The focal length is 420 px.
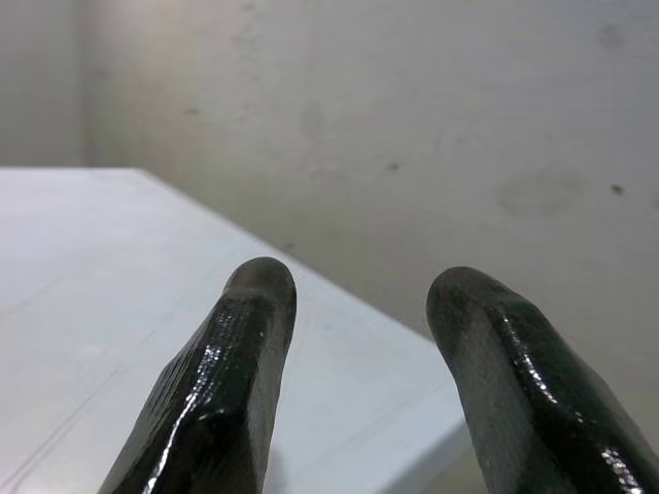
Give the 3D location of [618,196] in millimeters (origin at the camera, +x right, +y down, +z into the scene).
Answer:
(249, -44, 364)

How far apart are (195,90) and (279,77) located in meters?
0.215

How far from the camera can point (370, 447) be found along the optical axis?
244 mm

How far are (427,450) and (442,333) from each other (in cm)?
18.3

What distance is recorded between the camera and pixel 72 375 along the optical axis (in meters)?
0.278

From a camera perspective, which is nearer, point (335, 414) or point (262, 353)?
point (262, 353)

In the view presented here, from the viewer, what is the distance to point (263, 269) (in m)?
0.092

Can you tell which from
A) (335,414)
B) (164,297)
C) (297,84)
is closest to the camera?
(335,414)

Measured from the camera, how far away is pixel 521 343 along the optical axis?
0.216 feet

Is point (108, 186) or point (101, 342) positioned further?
point (108, 186)

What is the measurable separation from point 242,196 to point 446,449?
657mm

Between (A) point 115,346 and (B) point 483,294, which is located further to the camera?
(A) point 115,346

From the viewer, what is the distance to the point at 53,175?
82.8 cm

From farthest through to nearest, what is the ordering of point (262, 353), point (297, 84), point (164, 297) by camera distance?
point (297, 84) > point (164, 297) > point (262, 353)

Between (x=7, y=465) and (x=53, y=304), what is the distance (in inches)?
6.87

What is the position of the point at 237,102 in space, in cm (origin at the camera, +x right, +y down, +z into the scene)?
(-18.8, -27.5, 79.4)

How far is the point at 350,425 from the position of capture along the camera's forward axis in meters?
0.259

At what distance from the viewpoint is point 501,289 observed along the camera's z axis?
81 millimetres

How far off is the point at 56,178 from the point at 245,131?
0.398 metres

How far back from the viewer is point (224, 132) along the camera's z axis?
0.821 metres

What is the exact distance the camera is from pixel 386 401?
28.0 centimetres

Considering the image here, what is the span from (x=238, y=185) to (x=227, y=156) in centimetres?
6.3

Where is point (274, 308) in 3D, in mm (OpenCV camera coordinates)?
(-11, 11, 75)
